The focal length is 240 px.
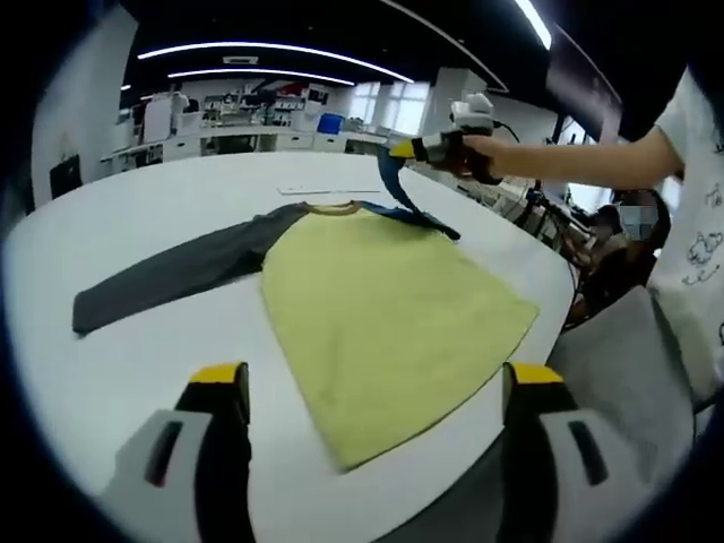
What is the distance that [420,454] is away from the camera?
5.56 inches

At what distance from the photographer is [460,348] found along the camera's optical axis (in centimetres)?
24.4

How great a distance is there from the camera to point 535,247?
2.095ft

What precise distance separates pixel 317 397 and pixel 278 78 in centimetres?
725.2

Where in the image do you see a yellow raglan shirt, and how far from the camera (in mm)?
(396,304), 285 mm

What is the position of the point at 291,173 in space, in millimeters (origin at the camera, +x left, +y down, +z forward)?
(252, -282, 669)

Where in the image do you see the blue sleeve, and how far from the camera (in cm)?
(391, 177), 40.7 cm

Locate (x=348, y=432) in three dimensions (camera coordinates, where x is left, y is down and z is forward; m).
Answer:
(0.018, 0.128, 0.148)

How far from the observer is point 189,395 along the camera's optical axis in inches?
2.44

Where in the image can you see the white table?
[136, 363]

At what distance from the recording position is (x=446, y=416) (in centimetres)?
17.4

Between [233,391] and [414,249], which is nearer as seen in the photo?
[233,391]

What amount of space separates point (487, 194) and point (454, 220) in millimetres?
2752

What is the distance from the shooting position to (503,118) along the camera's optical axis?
12.835 feet

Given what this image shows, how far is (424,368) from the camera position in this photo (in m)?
0.215

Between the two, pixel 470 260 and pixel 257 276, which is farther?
pixel 470 260

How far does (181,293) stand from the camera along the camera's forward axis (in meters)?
0.211

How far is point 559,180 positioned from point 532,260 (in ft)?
0.976

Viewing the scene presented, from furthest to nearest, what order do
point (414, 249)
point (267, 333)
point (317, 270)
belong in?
1. point (414, 249)
2. point (317, 270)
3. point (267, 333)

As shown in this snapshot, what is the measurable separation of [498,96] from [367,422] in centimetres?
606.1
